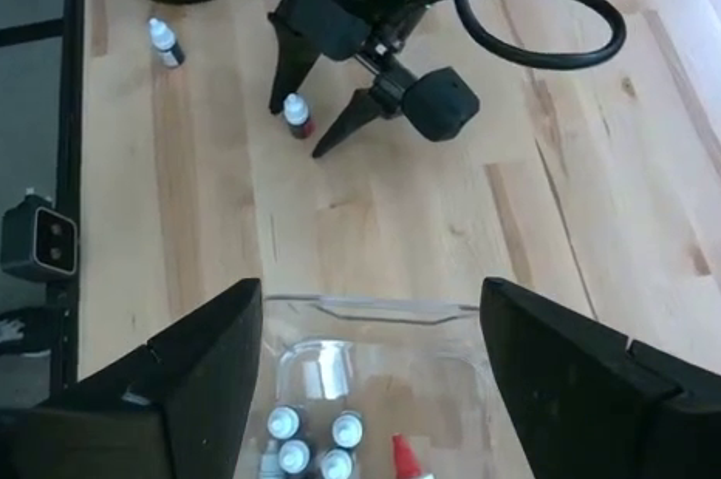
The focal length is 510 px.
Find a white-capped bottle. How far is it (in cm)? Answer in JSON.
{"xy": [163, 36], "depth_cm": 40.5}
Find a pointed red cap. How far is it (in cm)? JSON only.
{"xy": [404, 459], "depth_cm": 29.9}
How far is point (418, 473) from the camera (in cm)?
29.5
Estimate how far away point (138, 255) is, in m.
0.381
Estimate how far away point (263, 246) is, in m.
0.375
